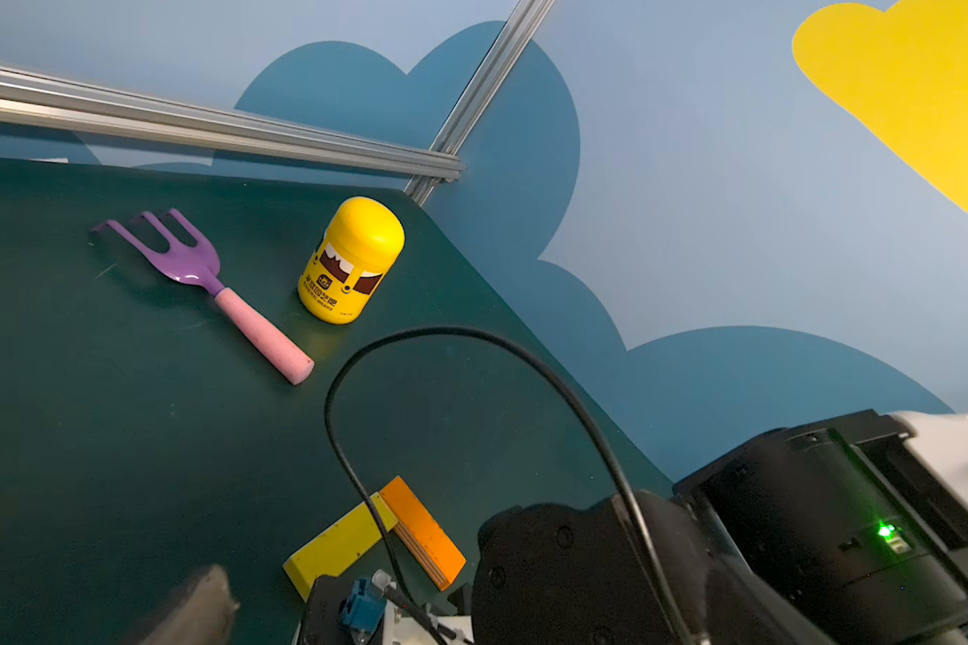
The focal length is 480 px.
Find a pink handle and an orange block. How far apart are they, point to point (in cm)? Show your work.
Pink handle: at (268, 339), depth: about 40.0 cm
Orange block: at (425, 538), depth: about 37.4 cm
Gap across the image: about 19.5 cm
Depth gap = 40.0 - 37.4 = 2.6 cm
Straight-line distance = sqrt(gap across the image^2 + depth gap^2) = sqrt(19.5^2 + 2.6^2) = 19.7 cm
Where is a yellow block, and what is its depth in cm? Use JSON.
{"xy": [334, 550], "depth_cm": 32.4}
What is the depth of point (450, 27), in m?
0.656
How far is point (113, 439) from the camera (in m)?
0.300
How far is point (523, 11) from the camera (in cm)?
71.8
